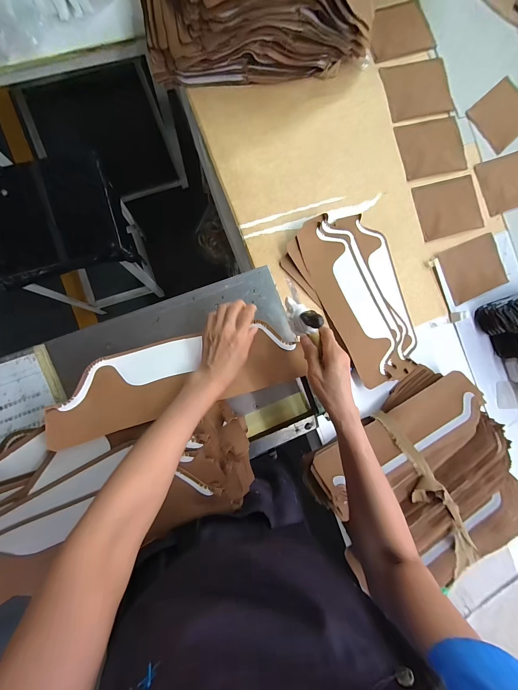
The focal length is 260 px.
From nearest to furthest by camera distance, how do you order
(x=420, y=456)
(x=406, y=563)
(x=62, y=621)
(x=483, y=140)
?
(x=62, y=621)
(x=406, y=563)
(x=420, y=456)
(x=483, y=140)

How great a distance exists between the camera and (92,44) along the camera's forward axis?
68.7cm

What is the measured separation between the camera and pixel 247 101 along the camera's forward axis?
64.1cm

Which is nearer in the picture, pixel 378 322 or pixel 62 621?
pixel 62 621

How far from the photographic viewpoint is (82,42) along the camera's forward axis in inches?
26.73

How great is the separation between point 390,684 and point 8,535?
49.1 centimetres

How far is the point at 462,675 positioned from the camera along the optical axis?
0.205 metres

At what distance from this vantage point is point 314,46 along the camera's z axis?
1.971ft

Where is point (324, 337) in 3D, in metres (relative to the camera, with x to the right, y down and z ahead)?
(0.096, -0.011, 0.383)

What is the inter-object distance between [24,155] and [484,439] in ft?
7.402

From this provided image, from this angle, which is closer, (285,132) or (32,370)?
(32,370)

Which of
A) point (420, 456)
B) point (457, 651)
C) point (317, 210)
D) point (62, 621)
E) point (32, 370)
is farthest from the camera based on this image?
point (317, 210)

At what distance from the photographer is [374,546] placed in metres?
0.340

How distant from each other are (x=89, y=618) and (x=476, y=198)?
107.9 cm

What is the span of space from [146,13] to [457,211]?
2.980ft

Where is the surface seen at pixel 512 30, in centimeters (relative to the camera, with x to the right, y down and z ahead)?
(75.3, -93.5, 77.9)

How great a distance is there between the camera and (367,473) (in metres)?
0.348

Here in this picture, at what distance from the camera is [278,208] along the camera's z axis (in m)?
0.626

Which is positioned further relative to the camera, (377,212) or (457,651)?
(377,212)

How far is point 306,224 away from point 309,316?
34.4 centimetres

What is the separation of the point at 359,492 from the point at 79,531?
1.064 feet

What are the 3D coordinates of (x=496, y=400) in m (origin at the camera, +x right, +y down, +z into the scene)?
(0.632, 0.149, 0.697)

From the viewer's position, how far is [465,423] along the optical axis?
0.597 m
